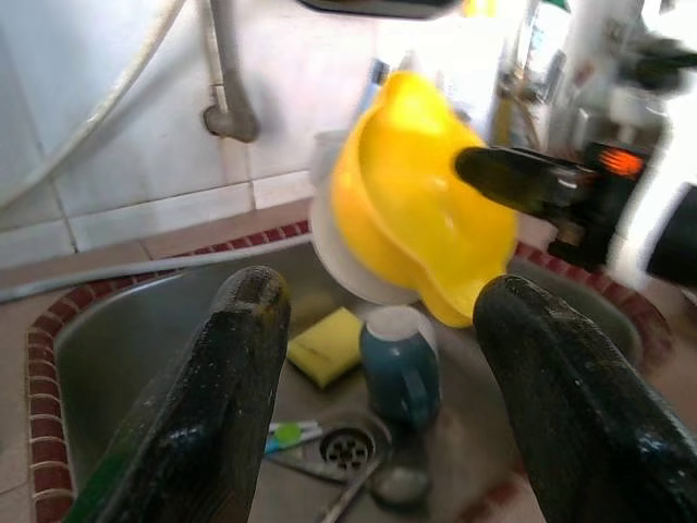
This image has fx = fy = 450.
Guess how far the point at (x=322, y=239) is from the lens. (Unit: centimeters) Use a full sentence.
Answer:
Measured from the camera, the point at (x=322, y=239) is 25.0 centimeters away.
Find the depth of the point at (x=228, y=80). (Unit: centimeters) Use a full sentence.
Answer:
In camera coordinates, the point at (x=228, y=80) has a depth of 38.8 centimeters.
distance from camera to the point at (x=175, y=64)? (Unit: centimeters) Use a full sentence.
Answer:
From the viewpoint of this photo, the point at (x=175, y=64) is 41.9 centimeters away.
